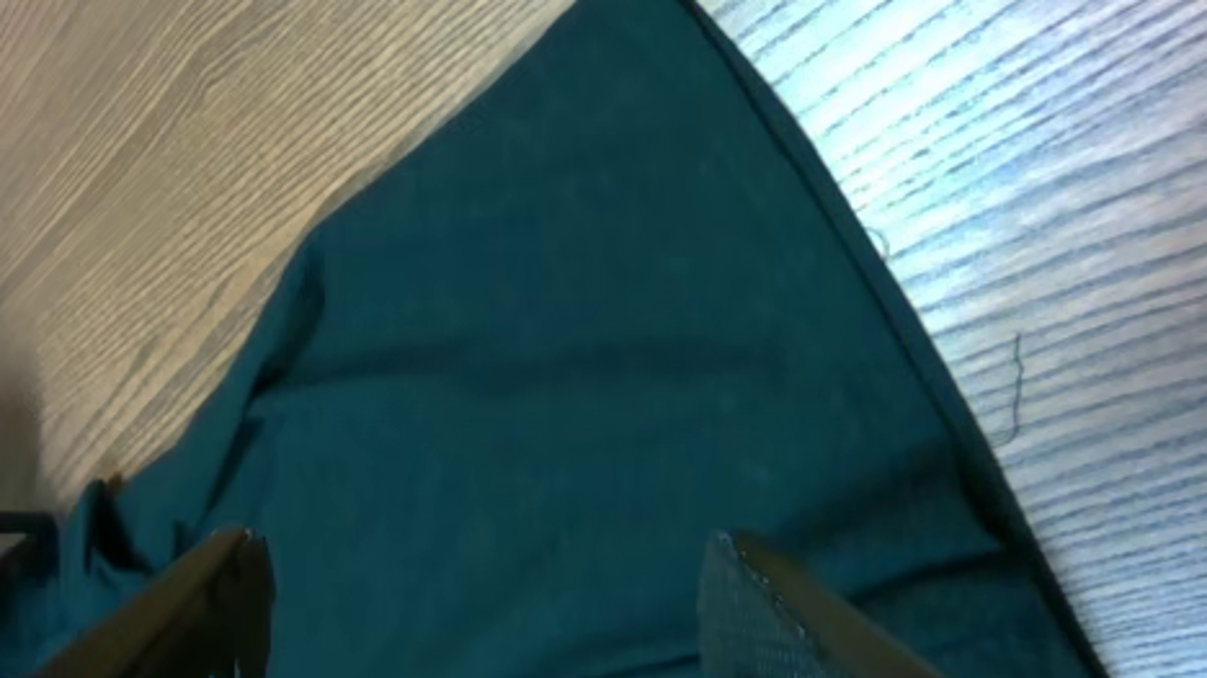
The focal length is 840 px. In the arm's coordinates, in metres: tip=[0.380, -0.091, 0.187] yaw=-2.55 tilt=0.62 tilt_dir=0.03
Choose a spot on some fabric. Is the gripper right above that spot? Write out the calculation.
Fabric: pixel (589, 362)
Where the gripper would land: (809, 318)
Error right in the image ≈ -0.075 m
Error up in the image ≈ -0.023 m
Image right, in the arm's axes = (cos(yaw), sin(yaw)) = (cos(-2.55), sin(-2.55)) = (-0.830, -0.558)
Image up, in the arm's axes = (-sin(yaw), cos(yaw)) = (0.558, -0.830)
Move = error right · image right + error up · image up = -0.075 · (-0.830, -0.558) + (-0.023) · (0.558, -0.830) = (0.049, 0.061) m
New position = tip + move = (0.380, -0.091) + (0.049, 0.061) = (0.429, -0.030) m
Length of the move = √(0.049² + 0.061²) = 0.078 m
Lined up (within 0.02 m)? 0.078 ≥ 0.02, so no
